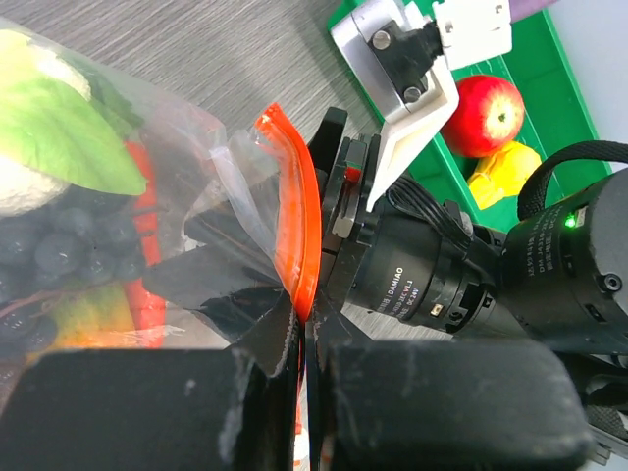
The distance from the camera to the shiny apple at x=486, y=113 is 35.3 cm.
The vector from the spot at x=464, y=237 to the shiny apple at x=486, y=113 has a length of 23.2 cm.
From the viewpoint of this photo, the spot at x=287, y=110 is 33.3 cm away.
